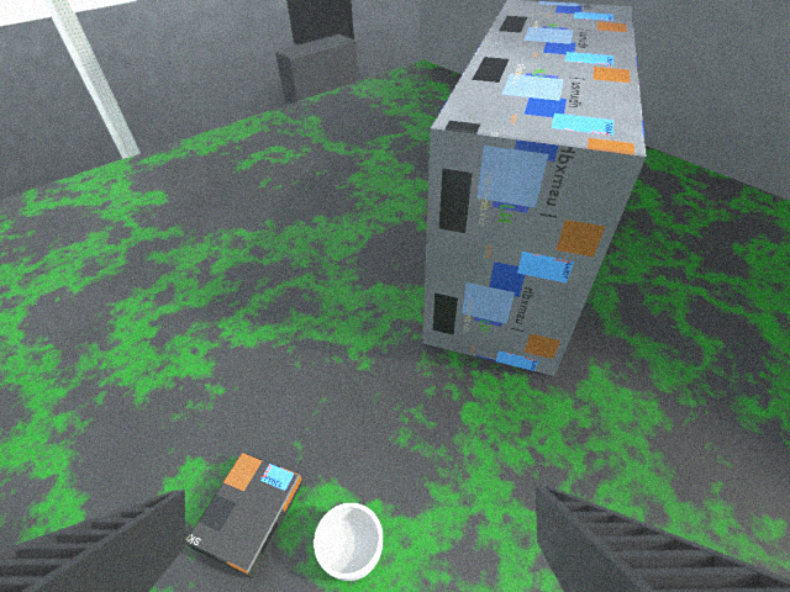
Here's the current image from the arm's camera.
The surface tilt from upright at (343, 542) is 90°.
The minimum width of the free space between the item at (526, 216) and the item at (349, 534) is 13 centimeters.
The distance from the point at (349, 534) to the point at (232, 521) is 6 centimeters.
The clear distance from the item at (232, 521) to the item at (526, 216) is 13 centimeters.
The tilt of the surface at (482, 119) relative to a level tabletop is 0°.
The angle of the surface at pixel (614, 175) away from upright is 0°.
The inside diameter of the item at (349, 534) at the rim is 3 centimeters.
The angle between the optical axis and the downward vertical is 44°.
